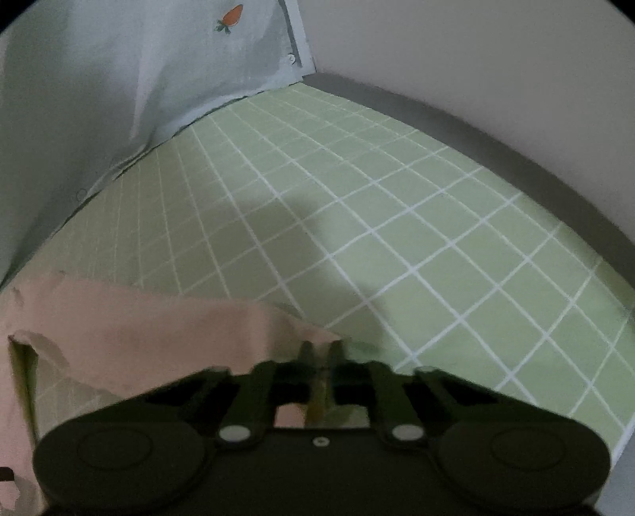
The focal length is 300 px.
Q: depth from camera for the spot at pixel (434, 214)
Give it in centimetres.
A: 21.4 centimetres.
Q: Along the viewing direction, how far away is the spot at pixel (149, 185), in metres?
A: 0.345 metres.
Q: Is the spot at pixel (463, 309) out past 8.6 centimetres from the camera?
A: Yes.
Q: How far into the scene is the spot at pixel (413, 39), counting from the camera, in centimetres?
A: 27.0 centimetres.
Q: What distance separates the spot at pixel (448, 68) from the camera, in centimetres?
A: 26.4 centimetres.
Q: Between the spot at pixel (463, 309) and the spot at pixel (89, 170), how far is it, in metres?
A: 0.561 metres.
